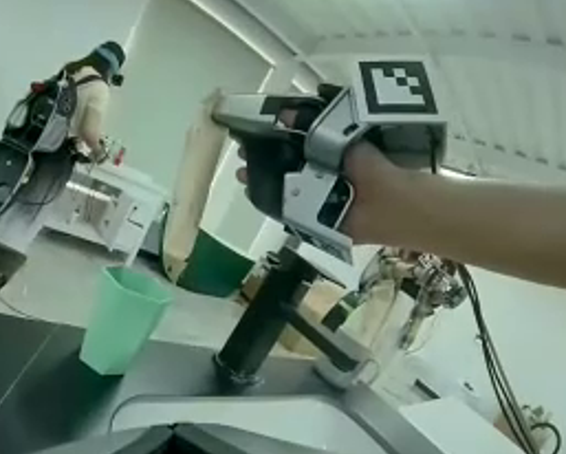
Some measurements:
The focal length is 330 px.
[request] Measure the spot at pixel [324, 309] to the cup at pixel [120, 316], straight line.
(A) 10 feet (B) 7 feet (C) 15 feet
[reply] A
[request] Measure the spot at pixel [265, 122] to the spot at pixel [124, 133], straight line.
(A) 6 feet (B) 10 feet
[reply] B
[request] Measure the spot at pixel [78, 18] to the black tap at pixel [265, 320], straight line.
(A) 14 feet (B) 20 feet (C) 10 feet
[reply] C
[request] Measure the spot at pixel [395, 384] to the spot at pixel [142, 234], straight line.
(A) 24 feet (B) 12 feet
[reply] B
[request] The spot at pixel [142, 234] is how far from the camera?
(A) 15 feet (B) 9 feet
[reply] B
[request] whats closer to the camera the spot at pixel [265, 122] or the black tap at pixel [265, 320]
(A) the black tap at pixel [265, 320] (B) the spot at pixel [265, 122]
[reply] B
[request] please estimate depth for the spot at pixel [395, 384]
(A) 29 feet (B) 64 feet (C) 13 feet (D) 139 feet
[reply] C
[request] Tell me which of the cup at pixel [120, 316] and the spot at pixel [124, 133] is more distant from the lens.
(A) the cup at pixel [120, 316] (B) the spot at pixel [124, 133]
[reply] B
